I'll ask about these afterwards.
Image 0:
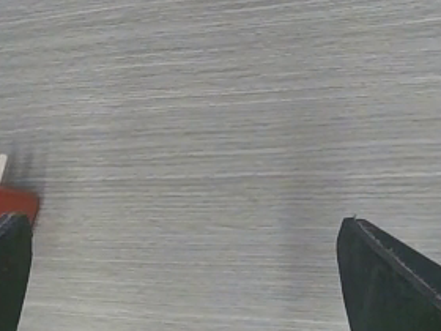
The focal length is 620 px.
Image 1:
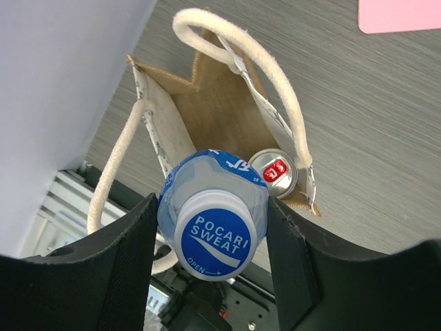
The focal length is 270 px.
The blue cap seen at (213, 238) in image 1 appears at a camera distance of 112 mm.
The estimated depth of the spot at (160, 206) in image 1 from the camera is 135 mm.
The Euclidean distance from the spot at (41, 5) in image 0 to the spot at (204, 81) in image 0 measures 144 mm.
